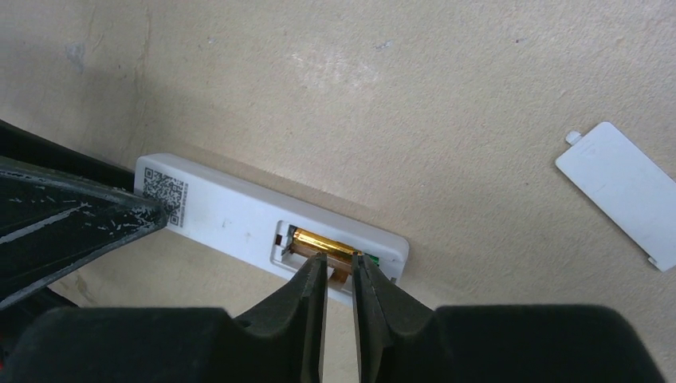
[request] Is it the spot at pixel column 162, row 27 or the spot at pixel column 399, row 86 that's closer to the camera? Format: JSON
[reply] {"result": "spot at pixel column 399, row 86"}
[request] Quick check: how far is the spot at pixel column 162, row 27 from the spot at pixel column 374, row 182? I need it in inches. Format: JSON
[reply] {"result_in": 5.6}
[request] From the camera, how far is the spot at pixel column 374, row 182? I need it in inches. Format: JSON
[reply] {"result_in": 6.6}
